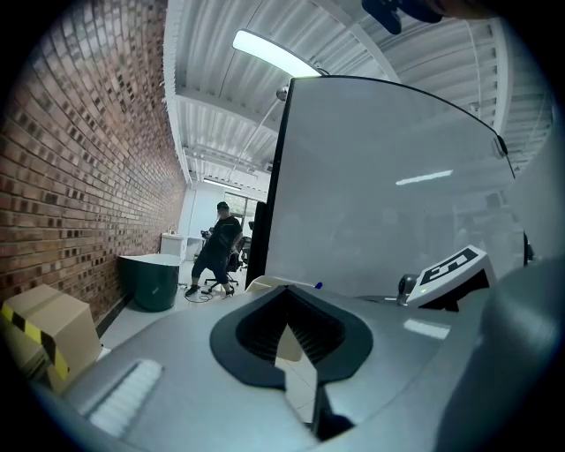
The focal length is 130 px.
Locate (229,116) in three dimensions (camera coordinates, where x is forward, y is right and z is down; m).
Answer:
(1.823, -0.907, -1.837)

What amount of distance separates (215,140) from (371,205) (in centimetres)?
323.5

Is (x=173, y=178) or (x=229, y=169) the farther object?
(x=229, y=169)

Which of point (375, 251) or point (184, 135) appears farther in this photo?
point (184, 135)

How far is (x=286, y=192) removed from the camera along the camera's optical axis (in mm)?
310

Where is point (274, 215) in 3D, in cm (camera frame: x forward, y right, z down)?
(30.7, -2.1, -2.0)

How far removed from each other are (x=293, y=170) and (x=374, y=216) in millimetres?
216

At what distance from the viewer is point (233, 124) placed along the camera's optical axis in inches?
78.07

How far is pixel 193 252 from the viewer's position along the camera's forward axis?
11.728 ft

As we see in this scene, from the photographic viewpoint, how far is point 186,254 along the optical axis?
3.450 meters

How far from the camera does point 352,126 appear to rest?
0.971ft

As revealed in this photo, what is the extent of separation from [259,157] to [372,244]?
327.6 cm

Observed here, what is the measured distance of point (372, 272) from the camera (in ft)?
0.785

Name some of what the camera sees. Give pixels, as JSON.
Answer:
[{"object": "holder", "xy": [265, 284]}]

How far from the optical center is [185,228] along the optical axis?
3.514m

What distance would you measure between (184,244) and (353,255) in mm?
3584

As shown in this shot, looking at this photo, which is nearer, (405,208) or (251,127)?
(405,208)

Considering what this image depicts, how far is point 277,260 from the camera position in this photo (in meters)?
0.289
